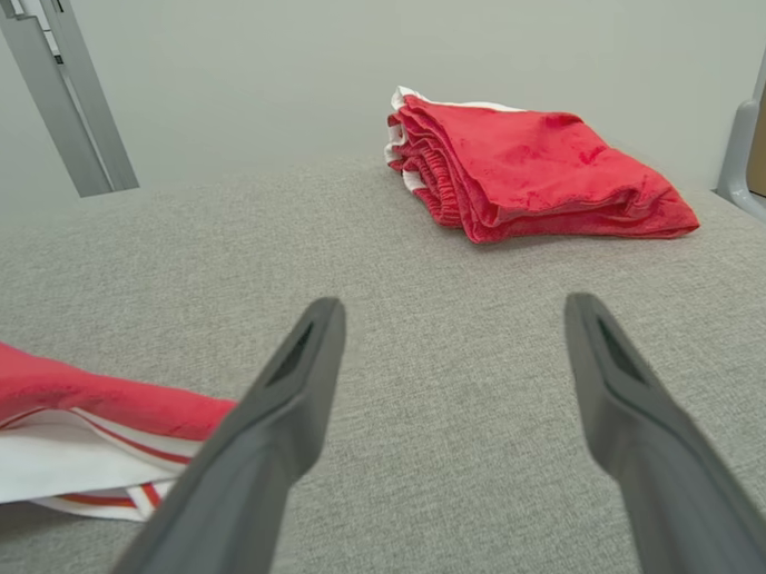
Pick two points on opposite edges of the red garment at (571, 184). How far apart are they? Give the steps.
Real size ≈ 21.6 cm
Edge pixels: (387, 157), (685, 202)
Apparent size = √((685 - 387)² + (202 - 157)²) = 301 px
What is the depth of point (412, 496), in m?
0.20
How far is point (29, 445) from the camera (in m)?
0.19
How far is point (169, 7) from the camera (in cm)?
62.3
